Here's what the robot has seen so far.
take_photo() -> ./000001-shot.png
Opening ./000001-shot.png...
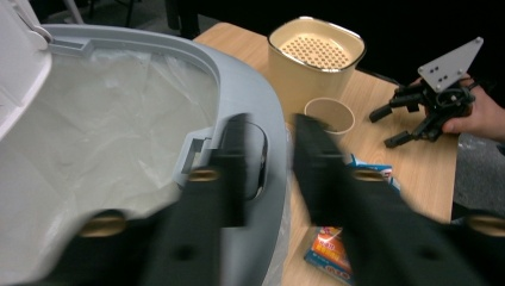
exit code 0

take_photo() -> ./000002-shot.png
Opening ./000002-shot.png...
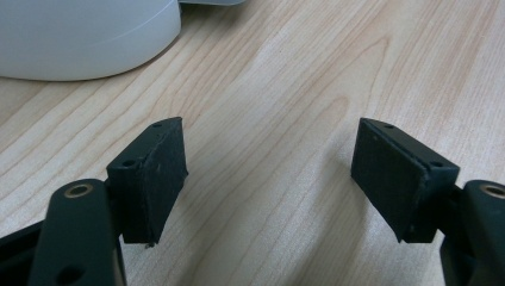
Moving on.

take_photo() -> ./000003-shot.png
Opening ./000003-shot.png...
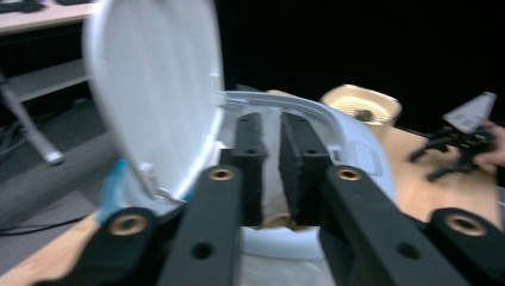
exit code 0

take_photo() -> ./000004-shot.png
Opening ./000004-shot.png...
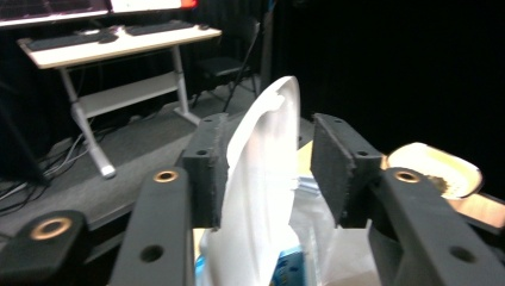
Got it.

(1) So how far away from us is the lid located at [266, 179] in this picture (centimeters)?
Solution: 18.3 centimetres
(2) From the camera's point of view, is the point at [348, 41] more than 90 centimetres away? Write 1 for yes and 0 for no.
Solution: 1
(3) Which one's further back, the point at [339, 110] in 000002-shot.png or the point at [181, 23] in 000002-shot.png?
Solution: the point at [181, 23] in 000002-shot.png
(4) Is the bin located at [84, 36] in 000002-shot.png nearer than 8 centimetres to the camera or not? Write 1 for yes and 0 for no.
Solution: 0
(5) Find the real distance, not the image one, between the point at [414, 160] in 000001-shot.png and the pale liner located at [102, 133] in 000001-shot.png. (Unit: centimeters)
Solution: 46.7 centimetres
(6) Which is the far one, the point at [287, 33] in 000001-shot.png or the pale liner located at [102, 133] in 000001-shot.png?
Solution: the point at [287, 33] in 000001-shot.png
